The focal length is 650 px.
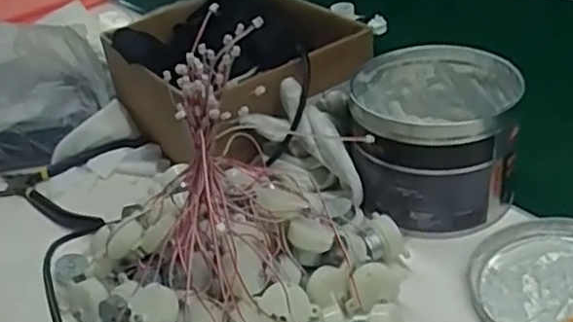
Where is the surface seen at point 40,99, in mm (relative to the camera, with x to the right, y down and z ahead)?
(-245, -61, 637)

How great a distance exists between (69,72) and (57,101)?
42mm

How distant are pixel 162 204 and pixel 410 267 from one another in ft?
0.611

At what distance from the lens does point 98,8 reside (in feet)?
3.227

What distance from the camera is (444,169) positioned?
478 millimetres

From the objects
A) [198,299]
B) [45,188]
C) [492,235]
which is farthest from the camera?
[45,188]

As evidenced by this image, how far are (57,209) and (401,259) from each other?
11.95 inches

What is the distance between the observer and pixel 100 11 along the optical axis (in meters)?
0.986

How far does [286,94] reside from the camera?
535mm

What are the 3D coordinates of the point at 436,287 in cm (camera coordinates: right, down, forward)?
(10.3, 8.7, 46.0)

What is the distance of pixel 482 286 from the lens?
0.457 meters

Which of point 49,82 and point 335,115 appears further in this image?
point 49,82

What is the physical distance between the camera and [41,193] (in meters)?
0.595

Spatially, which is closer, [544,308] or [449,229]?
[544,308]

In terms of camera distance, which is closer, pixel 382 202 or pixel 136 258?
pixel 136 258

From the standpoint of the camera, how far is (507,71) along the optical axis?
0.530 metres

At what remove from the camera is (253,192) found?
0.458 metres

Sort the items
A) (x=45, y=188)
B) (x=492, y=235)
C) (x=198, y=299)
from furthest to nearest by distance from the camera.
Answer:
(x=45, y=188) → (x=492, y=235) → (x=198, y=299)

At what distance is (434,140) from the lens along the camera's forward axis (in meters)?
0.469

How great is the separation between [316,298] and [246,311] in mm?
49

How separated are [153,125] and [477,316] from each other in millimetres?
335

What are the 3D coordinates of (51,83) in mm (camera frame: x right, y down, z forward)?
(-234, -78, 637)

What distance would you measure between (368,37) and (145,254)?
27.6cm
